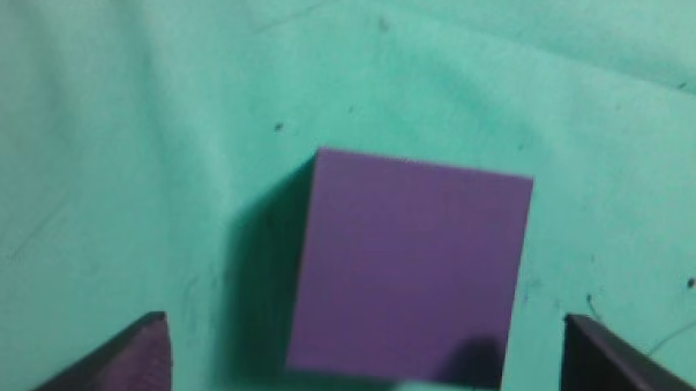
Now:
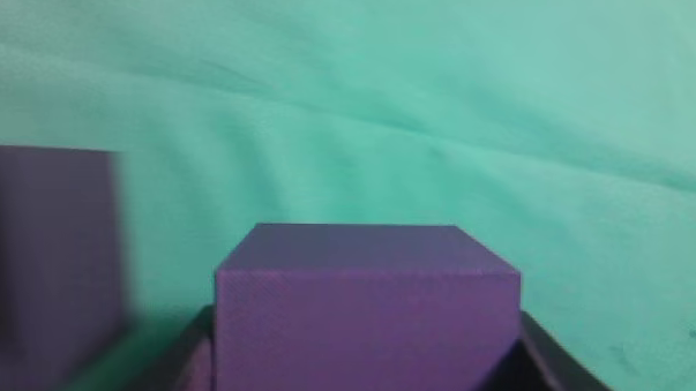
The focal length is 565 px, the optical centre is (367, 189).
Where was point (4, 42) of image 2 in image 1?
out of view
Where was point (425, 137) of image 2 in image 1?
[366, 2]
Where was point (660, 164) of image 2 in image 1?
[665, 58]
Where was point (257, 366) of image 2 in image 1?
moved
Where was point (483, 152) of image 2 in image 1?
[440, 27]
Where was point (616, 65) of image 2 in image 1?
out of view
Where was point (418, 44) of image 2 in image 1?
out of view
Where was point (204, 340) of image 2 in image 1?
on the gripper
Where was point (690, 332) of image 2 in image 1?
[687, 275]
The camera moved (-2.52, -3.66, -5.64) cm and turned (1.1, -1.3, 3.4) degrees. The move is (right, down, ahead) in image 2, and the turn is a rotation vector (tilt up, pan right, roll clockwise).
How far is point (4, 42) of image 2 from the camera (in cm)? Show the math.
Same point in image 1: out of view, so can't triangulate
Depth by eye ≈ 24.2 cm
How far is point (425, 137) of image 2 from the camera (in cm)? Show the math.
Same point in image 1: (366, 2)
Lens distortion: small
Corrected for the turn = (366, 2) rotated by (-1.1, 1.3, -3.4) degrees = (368, 14)
Parallax in y = 14 - 137 = -123 px
Pixels from centre = 14 - 189 = -175 px
Depth = (focal length · move down - pixels from centre · move ahead) / parallax = (565 · (-3.66) - (-175) · (-5.64)) / (-123) = (-2067.9 - 987) / (-123) = -3054.9 / (-123) = 24.8 cm
